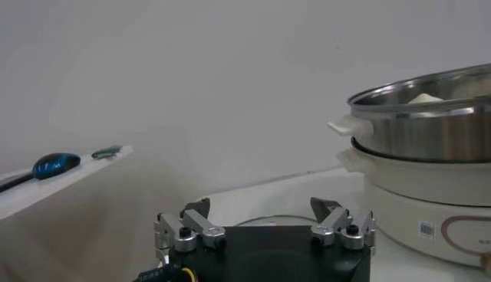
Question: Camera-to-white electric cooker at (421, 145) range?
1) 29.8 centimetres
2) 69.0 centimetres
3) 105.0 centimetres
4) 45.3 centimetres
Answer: 1) 29.8 centimetres

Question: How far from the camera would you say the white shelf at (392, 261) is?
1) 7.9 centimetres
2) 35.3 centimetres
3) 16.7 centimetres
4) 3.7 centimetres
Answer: 2) 35.3 centimetres

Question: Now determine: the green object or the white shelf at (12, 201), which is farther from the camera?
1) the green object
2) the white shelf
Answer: 1) the green object

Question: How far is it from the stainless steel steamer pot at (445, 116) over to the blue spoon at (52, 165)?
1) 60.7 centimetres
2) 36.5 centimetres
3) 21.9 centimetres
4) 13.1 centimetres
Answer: 1) 60.7 centimetres

